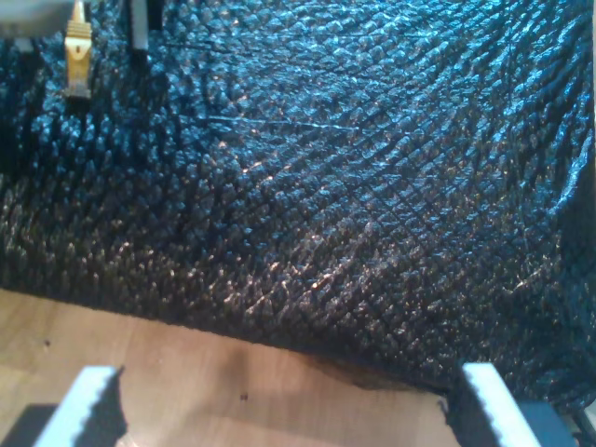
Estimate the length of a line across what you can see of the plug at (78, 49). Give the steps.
True span ~ 1.2 cm
Endpoints: (65, 49), (90, 49)
Span in the image = 90 - 65 = 25 px
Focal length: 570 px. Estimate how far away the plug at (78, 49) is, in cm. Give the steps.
Depth = focal length * true span / span in the image = 570 * 1.2 / 25 = 27.4 cm
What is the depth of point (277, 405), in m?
0.323
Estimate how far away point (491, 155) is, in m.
0.283
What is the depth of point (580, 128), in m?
0.310
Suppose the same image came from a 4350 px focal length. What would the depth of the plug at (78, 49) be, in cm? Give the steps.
Depth = focal length * true span / span in the image = 4350 * 1.2 / 25 = 208.8 cm
